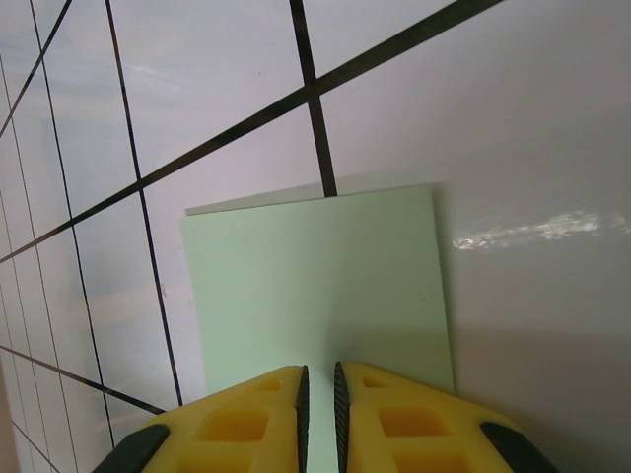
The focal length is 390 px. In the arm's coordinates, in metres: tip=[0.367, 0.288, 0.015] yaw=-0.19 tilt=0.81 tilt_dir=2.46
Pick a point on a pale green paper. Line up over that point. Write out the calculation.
Pale green paper: at (314, 283)
Where the gripper would land: (338, 376)
Offset right in the image ≈ -0.006 m
Offset up in the image ≈ 0.023 m
Image right, in the arm's axes = (cos(yaw), sin(yaw)) = (cos(-0.19), sin(-0.19)) = (0.982, -0.189)
Image up, in the arm's axes = (-sin(yaw), cos(yaw)) = (0.189, 0.982)
Move = offset right × image right + offset up × image up = -0.006 × (0.982, -0.189) + 0.023 × (0.189, 0.982) = (-0.002, 0.024) m
Target = tip + move = (0.367, 0.288) + (-0.002, 0.024) = (0.365, 0.312) m
Length of the move = √((-0.002)² + 0.024²) = 0.024 m
Already lined up (within 0.02 m)? 0.024 ≥ 0.02, so no
